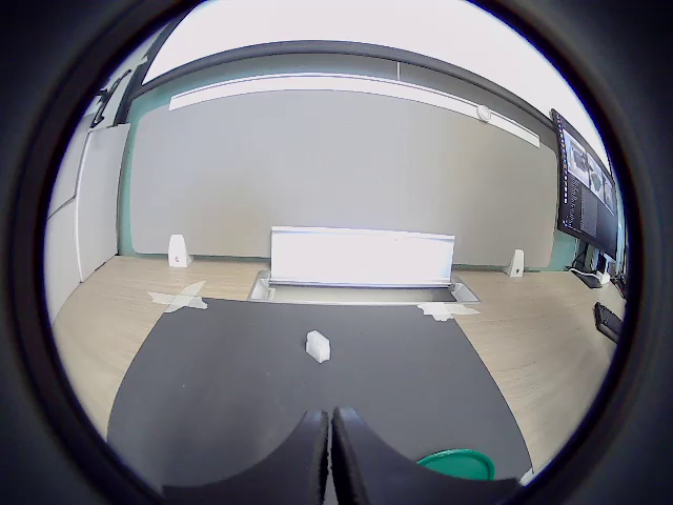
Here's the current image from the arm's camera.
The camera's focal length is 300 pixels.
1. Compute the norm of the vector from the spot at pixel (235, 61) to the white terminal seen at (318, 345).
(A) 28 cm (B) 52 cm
(B) 52 cm
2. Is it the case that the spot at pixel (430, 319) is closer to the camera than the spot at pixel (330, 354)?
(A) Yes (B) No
(B) No
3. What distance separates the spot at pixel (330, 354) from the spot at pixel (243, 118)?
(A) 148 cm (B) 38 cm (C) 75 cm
(B) 38 cm
